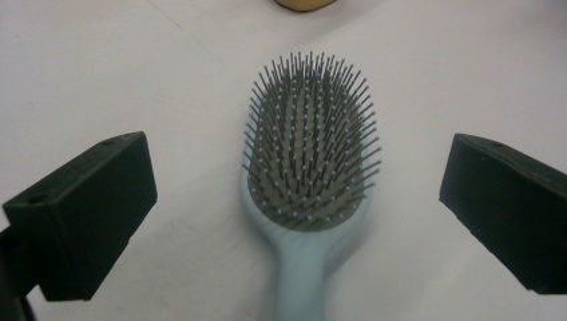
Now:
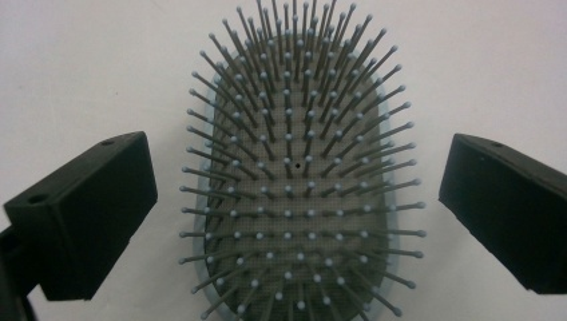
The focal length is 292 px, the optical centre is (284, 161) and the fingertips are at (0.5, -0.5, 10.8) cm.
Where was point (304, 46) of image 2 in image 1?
[317, 85]
